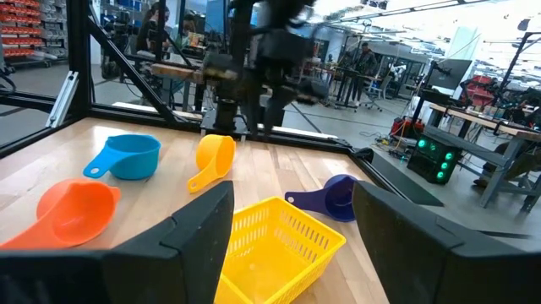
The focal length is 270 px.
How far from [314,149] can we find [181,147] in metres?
0.372

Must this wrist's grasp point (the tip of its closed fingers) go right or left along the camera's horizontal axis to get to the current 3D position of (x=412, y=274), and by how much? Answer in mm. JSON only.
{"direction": "right", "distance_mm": 26}

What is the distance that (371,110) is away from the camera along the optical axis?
5033mm

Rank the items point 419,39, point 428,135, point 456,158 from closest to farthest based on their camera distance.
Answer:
point 456,158
point 428,135
point 419,39

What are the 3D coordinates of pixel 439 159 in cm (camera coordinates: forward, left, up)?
(302.4, -188.2, -8.7)

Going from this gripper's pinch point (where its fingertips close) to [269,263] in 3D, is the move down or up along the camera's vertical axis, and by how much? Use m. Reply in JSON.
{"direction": "down", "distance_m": 0.122}

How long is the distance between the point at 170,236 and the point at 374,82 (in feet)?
18.229

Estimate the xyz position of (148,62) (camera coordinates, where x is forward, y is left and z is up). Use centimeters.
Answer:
(184.4, 83.2, 60.2)

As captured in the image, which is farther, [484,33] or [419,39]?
[419,39]

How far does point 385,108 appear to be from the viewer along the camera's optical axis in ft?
16.629

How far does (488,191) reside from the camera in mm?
2683

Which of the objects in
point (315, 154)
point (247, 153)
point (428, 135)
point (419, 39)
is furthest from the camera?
point (419, 39)

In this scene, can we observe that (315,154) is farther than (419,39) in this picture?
No

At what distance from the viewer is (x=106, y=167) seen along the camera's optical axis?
0.395 m

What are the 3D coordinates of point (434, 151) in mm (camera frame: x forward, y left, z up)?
(3081, -1868, -2)

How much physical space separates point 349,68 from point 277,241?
5.178 meters

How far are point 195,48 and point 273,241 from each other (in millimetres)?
2142

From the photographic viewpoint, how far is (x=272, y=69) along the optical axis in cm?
37.5

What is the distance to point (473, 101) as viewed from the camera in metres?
3.087

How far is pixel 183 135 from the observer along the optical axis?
27.32 inches

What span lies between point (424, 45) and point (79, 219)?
18.447ft

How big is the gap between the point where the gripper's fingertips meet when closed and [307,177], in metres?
0.499

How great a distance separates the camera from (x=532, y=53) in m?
2.906

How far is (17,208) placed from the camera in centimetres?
34.2

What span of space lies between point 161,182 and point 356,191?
427 mm

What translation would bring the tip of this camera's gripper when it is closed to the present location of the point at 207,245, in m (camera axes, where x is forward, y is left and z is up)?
(-0.035, 0.028, -0.007)

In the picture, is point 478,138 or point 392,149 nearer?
point 478,138
